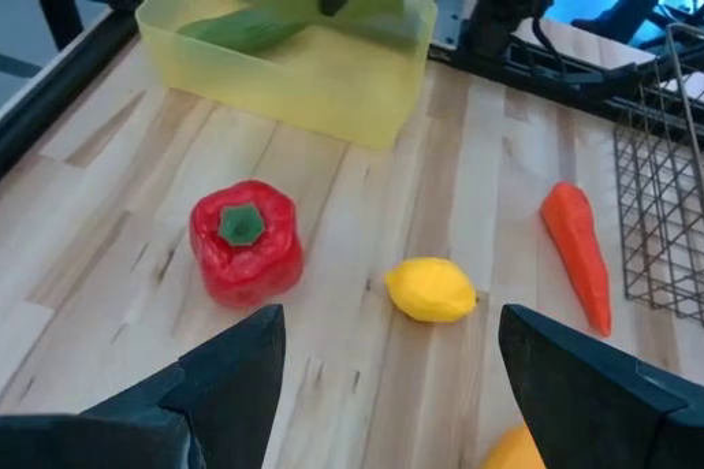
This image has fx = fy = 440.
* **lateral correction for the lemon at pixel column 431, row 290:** right
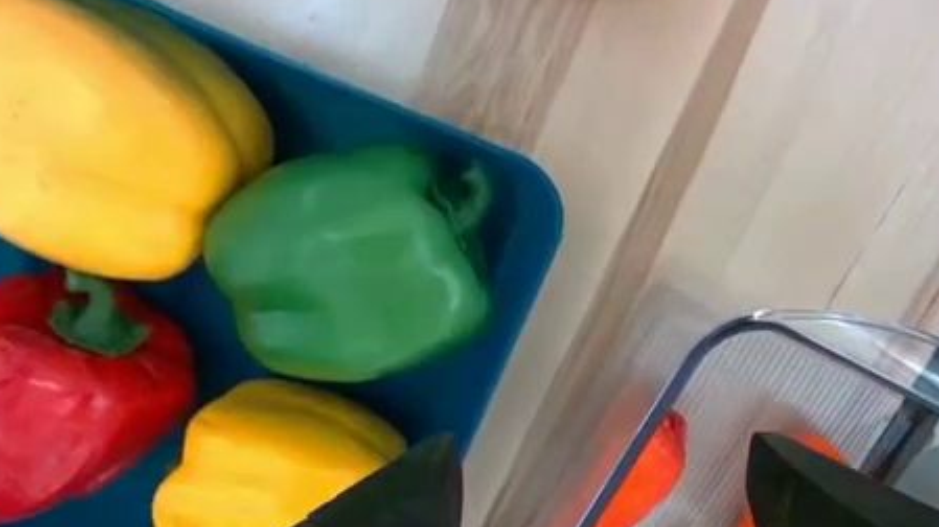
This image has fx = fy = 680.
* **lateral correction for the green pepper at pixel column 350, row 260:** left
